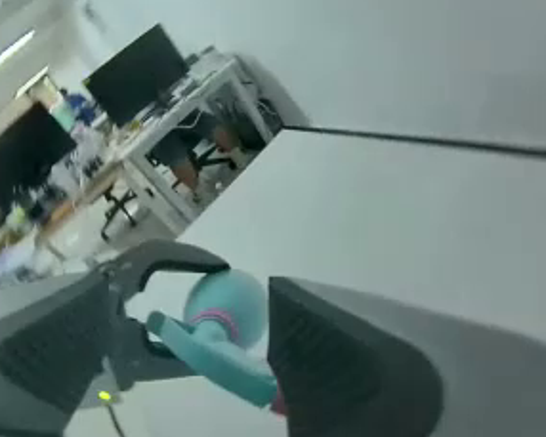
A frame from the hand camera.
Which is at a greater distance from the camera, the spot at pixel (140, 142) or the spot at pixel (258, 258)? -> The spot at pixel (140, 142) is further away.
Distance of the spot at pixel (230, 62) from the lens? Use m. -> About 1.495 m from the camera.
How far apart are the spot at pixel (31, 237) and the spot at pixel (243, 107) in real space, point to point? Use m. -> The distance is about 1.450 m.
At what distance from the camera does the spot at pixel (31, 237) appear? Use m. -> That's 1.186 m.
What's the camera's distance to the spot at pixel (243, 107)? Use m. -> 1.698 m or so.
